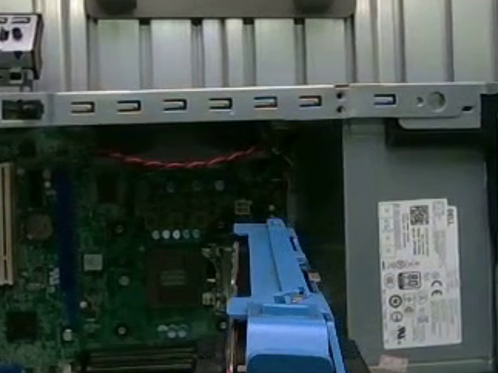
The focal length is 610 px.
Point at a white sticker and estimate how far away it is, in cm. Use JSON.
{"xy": [420, 230], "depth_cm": 32.0}
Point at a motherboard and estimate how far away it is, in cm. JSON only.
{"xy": [94, 250], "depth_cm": 44.3}
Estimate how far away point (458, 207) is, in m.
0.32
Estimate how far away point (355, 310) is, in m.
0.32
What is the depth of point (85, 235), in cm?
44.3
